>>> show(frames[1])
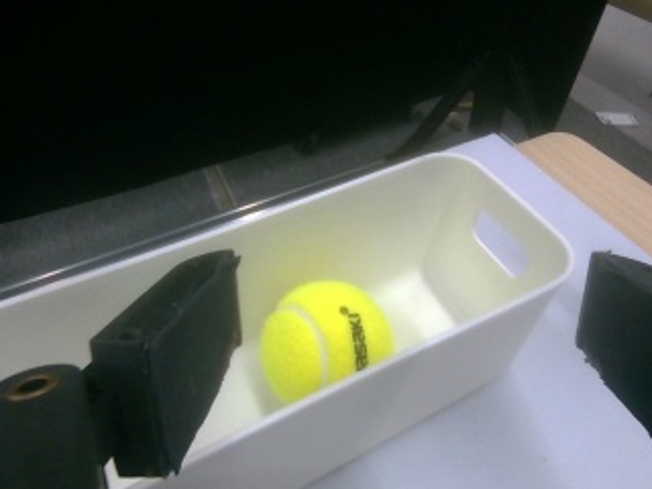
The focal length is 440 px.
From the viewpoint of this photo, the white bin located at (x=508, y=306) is 0.168 m away.
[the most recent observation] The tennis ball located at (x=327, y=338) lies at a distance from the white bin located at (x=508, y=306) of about 0.079 m.
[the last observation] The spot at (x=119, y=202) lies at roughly 1.379 m from the camera.
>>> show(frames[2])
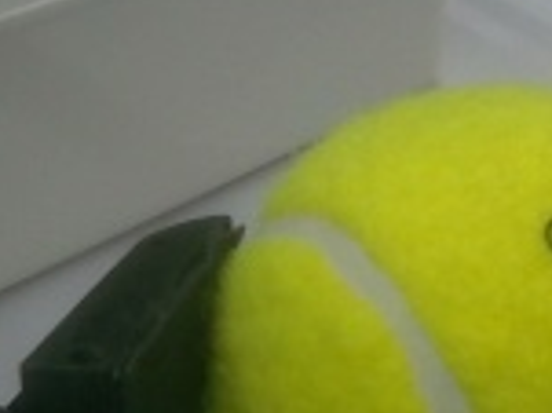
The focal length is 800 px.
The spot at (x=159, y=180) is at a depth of 0.289 m.
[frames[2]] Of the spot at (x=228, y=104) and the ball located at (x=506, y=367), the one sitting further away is the spot at (x=228, y=104).
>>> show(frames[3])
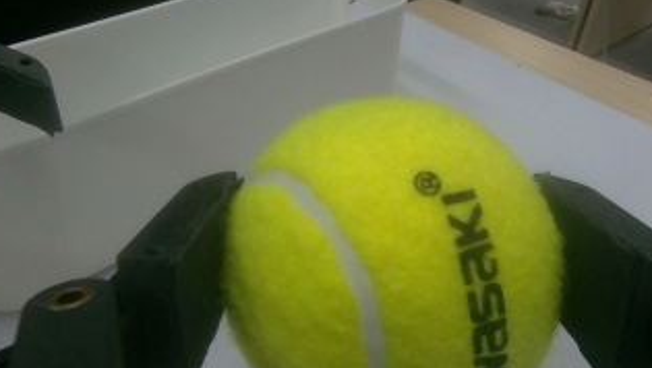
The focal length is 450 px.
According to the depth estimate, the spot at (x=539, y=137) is 0.318 m from the camera.
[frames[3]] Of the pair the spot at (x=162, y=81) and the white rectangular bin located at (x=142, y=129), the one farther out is the spot at (x=162, y=81).
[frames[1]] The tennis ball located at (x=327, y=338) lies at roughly 0.198 m from the camera.
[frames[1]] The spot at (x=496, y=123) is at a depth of 1.405 m.
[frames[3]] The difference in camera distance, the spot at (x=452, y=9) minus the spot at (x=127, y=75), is 0.246 m.
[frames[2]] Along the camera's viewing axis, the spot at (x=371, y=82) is 0.317 m out.
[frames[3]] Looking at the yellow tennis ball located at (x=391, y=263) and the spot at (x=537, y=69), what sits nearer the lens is the yellow tennis ball located at (x=391, y=263).
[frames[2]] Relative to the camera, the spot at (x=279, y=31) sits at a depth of 0.279 m.
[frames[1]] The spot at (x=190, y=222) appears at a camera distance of 1.304 m.
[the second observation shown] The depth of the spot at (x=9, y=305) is 0.282 m.
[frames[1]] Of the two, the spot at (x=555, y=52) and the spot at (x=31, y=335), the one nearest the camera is the spot at (x=31, y=335).
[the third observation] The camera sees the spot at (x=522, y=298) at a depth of 0.063 m.
